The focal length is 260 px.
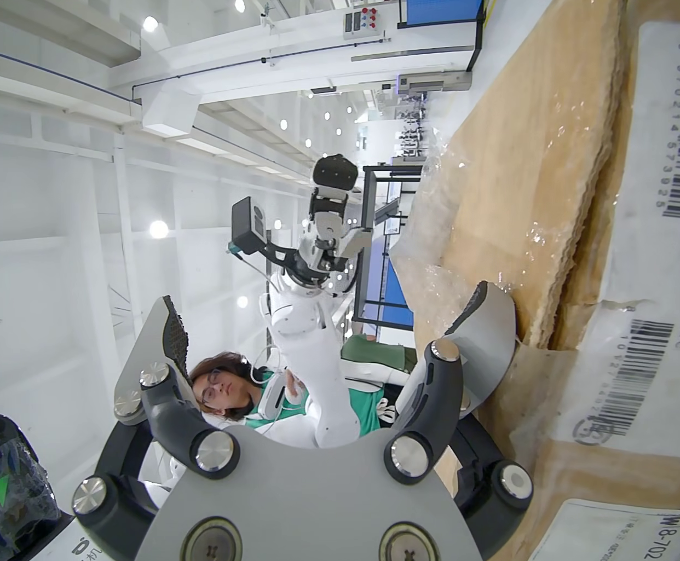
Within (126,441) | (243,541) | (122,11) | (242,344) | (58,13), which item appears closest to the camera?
(243,541)

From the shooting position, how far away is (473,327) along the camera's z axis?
89 millimetres

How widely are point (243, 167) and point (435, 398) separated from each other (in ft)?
16.490

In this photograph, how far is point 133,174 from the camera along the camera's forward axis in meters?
3.102

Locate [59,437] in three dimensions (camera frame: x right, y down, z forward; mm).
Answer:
(-3117, 1761, 2550)

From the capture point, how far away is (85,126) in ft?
8.695

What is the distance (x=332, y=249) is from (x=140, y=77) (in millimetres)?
4497

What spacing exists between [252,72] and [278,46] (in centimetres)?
47.2

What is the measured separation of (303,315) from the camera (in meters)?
0.408

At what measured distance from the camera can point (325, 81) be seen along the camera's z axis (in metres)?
3.549

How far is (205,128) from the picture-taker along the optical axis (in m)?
3.783

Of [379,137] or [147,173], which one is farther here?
[379,137]

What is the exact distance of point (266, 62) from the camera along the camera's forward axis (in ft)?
10.647

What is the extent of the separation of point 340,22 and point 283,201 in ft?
10.138

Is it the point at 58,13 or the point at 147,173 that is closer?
the point at 58,13

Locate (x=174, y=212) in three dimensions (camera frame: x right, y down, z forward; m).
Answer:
(-2.406, -0.968, 3.594)

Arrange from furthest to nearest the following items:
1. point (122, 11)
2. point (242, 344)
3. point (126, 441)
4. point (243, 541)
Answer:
point (242, 344)
point (122, 11)
point (126, 441)
point (243, 541)

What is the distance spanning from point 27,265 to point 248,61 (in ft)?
11.364

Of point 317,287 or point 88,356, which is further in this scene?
point 88,356

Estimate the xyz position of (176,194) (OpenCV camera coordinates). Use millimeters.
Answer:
(-2388, -1227, 3582)

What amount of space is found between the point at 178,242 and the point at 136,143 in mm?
1368

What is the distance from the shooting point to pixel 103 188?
111.80 inches

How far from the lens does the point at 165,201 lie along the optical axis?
347.2 centimetres
